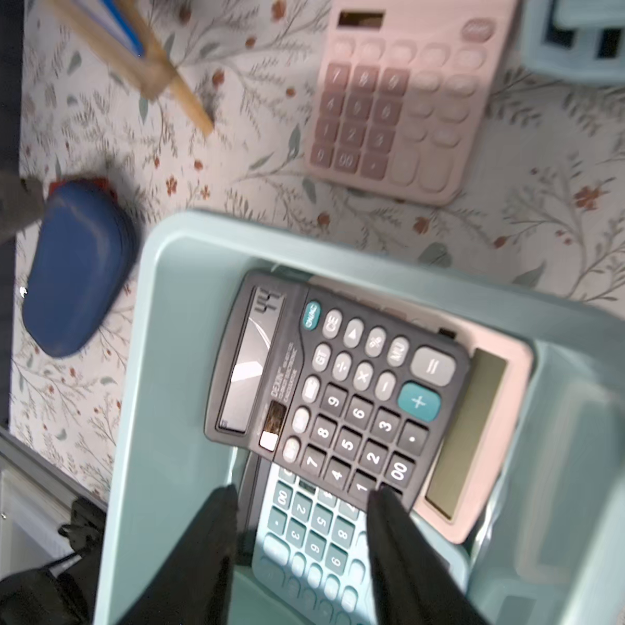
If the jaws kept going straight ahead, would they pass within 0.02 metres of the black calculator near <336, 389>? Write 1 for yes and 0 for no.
0
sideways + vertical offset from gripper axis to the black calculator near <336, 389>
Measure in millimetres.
Shift 18 millimetres right and 54 millimetres down.
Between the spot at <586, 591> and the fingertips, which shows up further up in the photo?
The fingertips are further up in the photo.
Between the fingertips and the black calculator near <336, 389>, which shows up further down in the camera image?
In the camera image, the fingertips appear further down.
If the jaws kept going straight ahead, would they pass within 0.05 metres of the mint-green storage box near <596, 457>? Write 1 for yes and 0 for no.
0
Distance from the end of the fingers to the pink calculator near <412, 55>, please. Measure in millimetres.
257 millimetres, roughly.
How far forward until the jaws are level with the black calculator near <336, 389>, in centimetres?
Still 11.2 centimetres.
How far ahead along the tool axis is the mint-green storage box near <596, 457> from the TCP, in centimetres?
Close to 2.6 centimetres.
